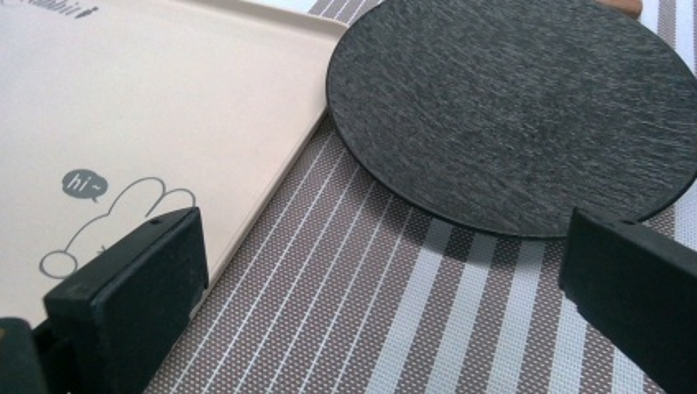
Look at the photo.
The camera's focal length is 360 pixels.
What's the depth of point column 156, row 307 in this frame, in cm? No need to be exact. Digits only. 7
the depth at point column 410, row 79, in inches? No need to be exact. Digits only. 9
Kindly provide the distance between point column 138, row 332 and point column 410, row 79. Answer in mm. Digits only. 207
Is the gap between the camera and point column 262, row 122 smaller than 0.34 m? Yes.
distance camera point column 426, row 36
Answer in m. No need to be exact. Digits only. 0.25
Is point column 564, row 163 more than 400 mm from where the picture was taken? No.
